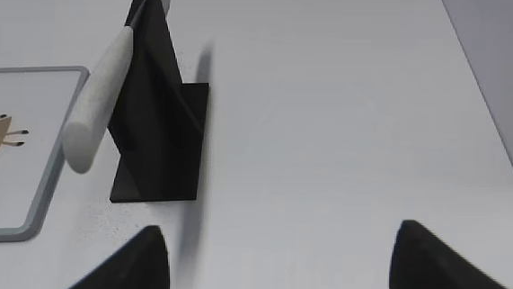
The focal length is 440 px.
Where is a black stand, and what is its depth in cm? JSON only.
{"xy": [160, 114], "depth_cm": 39.1}
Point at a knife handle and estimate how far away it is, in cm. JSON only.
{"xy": [90, 117], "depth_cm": 26.5}
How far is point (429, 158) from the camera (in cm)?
42.7
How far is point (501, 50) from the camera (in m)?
0.444
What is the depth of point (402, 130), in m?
0.449
